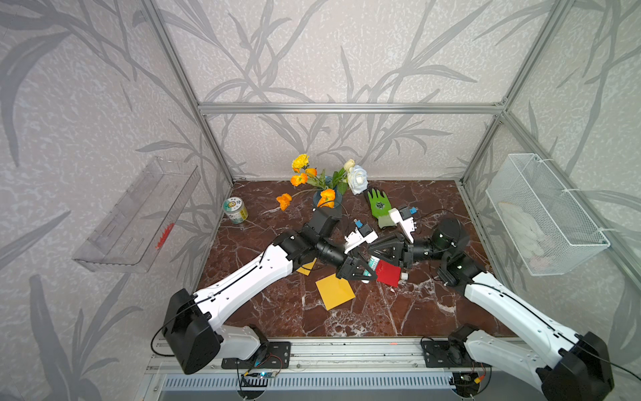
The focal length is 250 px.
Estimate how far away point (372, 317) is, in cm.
82.4
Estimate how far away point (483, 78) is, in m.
0.90
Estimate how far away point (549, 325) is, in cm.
43.9
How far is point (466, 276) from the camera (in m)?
0.55
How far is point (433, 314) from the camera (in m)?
0.83
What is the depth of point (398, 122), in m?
1.04
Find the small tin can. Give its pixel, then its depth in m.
(234, 207), 1.015 m
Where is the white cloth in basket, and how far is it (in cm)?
(527, 234), 77.6 cm
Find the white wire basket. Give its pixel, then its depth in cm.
(555, 231), 61.9 cm
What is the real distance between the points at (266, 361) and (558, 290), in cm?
91.8
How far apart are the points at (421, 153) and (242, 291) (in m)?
1.00
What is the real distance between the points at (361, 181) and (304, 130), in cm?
44.2
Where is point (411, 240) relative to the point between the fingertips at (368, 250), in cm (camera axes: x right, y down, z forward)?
10.3, -2.9, -2.8
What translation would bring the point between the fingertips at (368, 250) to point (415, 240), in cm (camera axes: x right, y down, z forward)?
11.2, -3.0, -2.6
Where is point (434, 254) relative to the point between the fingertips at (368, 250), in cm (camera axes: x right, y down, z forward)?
15.9, 0.5, -2.6
